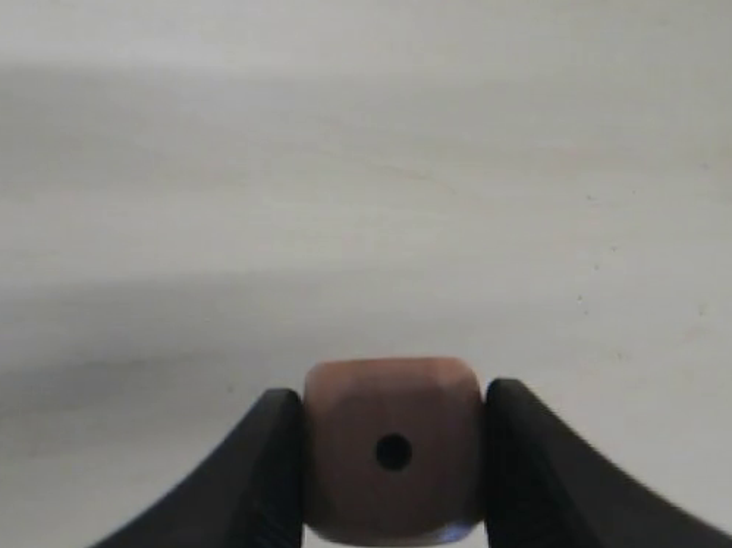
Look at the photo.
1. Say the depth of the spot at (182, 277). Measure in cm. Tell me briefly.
19.8 centimeters from the camera.
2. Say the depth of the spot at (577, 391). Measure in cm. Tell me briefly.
26.8 centimeters from the camera.
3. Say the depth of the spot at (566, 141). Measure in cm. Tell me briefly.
24.2 centimeters from the camera.
